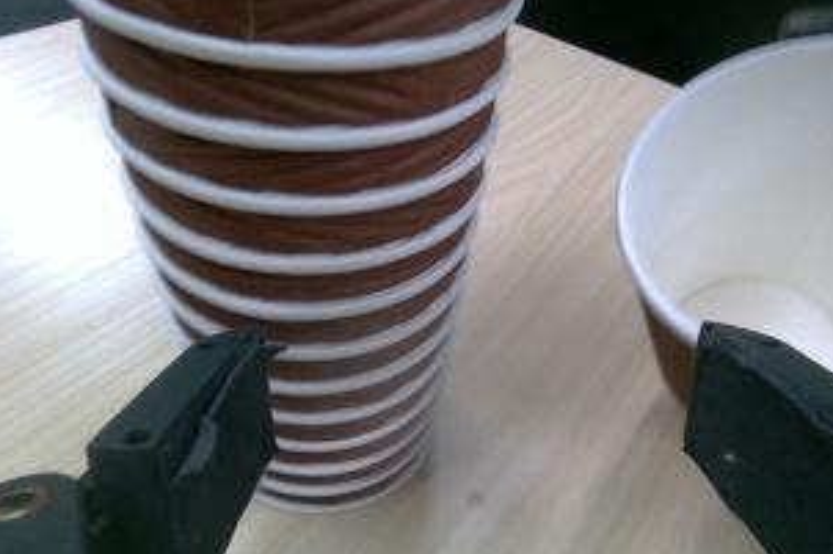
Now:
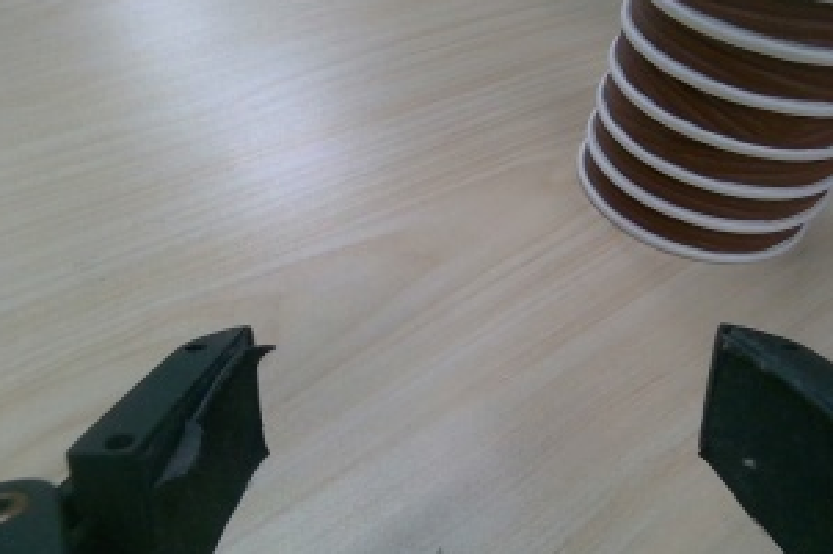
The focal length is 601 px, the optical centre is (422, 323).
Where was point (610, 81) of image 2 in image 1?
hidden
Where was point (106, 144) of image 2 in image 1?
out of view
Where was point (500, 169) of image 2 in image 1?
hidden
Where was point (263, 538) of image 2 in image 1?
out of view
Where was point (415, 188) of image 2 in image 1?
hidden
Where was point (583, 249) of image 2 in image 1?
hidden
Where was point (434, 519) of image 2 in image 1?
out of view
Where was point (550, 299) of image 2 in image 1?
out of view
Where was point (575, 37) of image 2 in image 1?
hidden
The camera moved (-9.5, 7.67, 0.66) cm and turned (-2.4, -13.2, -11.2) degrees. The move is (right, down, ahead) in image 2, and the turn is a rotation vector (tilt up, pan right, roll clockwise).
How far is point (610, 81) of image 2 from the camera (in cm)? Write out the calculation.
In image 1: hidden, so can't triangulate
Depth by eye ≈ 20.3 cm
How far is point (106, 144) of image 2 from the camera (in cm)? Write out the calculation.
In image 1: out of view, so can't triangulate
Depth by eye ≈ 23.3 cm
